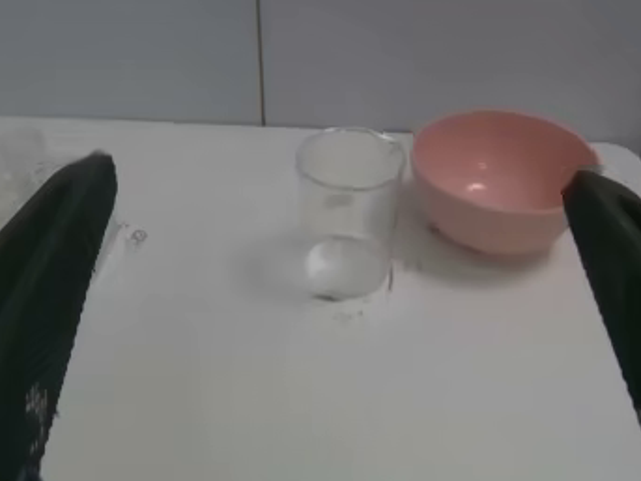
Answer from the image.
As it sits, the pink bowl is 7.2cm tall.
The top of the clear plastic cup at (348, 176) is 9.6cm above the work surface.
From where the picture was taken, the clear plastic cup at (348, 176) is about 46.6cm away.
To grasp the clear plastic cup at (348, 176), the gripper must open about 6.9cm.
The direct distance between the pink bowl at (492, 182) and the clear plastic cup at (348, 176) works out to 15.4cm.
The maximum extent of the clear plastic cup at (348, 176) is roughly 12.7cm.
